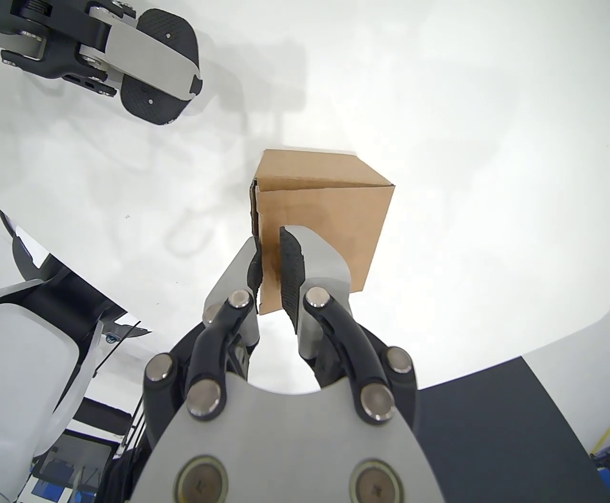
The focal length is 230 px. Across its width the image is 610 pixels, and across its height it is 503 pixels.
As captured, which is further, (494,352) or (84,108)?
(494,352)

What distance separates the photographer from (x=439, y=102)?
17.2cm

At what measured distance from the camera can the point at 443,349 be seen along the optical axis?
32.9 centimetres

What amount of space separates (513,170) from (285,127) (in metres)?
0.212

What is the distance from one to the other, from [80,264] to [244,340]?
31.3 cm

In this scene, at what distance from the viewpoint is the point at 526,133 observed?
17.6 centimetres

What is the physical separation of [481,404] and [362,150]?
1010mm

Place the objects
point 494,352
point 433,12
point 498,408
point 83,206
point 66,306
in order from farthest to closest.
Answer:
point 498,408
point 66,306
point 494,352
point 83,206
point 433,12

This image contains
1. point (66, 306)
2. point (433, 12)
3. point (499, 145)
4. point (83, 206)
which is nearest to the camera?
point (433, 12)

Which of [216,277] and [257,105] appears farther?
[216,277]

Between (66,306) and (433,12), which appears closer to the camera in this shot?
(433,12)

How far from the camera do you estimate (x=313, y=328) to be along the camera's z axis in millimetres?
82

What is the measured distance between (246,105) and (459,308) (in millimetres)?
336

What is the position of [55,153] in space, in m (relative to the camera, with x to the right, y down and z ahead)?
(-0.224, -0.089, 0.211)

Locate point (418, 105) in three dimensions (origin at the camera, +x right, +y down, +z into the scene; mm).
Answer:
(103, -112, 175)

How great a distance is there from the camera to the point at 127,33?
99 millimetres

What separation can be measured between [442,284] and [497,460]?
805 millimetres

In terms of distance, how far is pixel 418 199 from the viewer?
21.5 centimetres

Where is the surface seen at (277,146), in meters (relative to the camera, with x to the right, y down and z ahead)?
(-0.012, -0.086, 0.200)

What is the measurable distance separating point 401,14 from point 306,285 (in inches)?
7.86

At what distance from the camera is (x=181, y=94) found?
132 mm

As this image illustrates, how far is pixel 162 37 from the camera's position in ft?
0.400

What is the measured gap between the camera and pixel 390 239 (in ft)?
0.788
